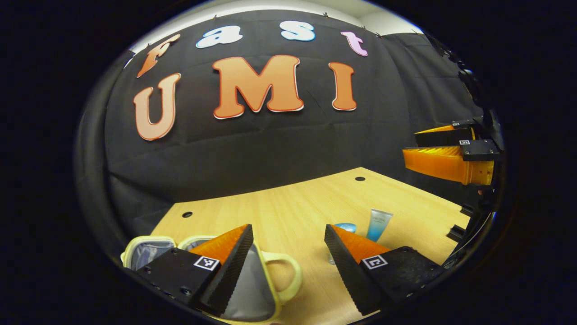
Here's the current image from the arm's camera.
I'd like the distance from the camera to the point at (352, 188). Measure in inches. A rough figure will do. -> 25 in.
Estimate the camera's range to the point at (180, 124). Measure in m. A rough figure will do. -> 0.47 m.
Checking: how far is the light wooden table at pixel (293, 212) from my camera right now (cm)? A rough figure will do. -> 52 cm.
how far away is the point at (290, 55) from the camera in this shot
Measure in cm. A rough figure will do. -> 48 cm.
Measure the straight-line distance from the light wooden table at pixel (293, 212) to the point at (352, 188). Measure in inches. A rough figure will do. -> 13 in.
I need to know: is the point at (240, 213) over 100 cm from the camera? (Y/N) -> N.
